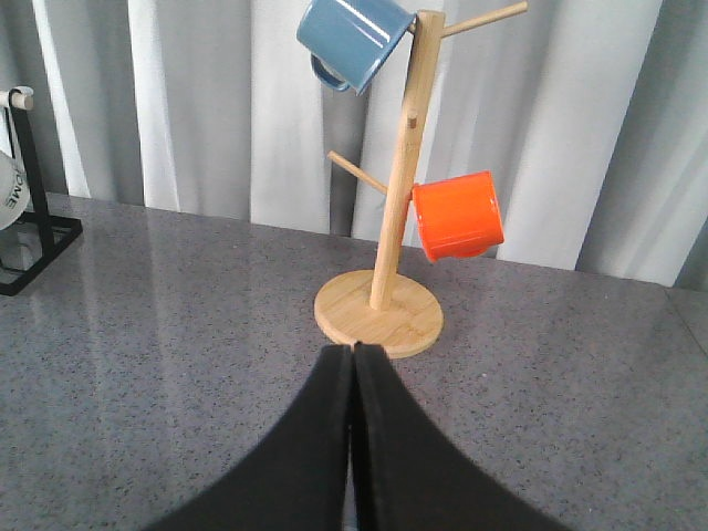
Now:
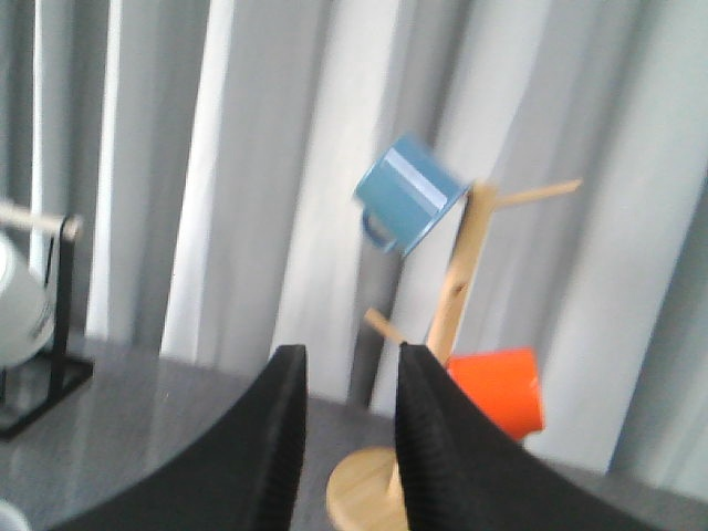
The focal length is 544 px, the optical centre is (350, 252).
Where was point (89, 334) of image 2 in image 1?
[72, 194]
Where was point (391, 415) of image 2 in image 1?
[370, 242]
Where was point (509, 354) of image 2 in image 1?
[468, 180]
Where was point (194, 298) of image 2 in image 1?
[163, 154]
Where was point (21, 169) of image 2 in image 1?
out of view
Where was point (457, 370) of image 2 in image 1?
[419, 197]
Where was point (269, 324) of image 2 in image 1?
[245, 171]
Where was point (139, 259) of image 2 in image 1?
[101, 119]
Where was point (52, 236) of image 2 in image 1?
[5, 108]
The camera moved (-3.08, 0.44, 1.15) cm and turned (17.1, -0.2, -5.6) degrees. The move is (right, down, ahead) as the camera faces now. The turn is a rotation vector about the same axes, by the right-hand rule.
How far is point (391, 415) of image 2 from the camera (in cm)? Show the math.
Match in image 1: (370, 242)
Lens distortion: small
Corrected for the turn = (370, 242) rotated by (-17.1, 0.2, 5.6) degrees = (365, 410)
Parallax in x = 365 - 391 = -26 px
Pixels from centre = 365 - 350 = 15 px
Depth = (focal length * move right - pixels from centre * move ahead) / parallax = (544 * (-3.08) - 15 * 1.15) / (-26) = (-1675.52 - 17.25) / (-26) = -1692.77 / (-26) = 65.1 cm
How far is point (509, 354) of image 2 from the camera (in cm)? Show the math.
Match in image 1: (468, 180)
Lens distortion: small
Corrected for the turn = (468, 180) rotated by (-17.1, 0.2, 5.6) degrees = (470, 356)
Parallax in x = 470 - 509 = -39 px
Pixels from centre = 470 - 350 = 120 px
Depth = (focal length * move right - pixels from centre * move ahead) / parallax = (544 * (-3.08) - 120 * 1.15) / (-39) = (-1675.52 - 138) / (-39) = -1813.52 / (-39) = 46.5 cm
